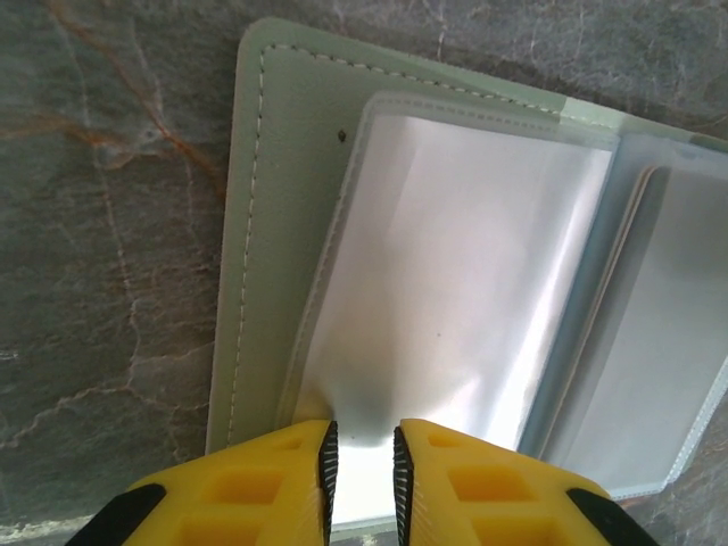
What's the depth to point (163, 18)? About 60 millimeters
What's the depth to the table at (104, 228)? About 67 millimeters
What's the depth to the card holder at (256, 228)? About 74 millimeters
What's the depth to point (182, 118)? About 66 millimeters
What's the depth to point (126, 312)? About 72 millimeters
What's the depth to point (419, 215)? About 80 millimeters
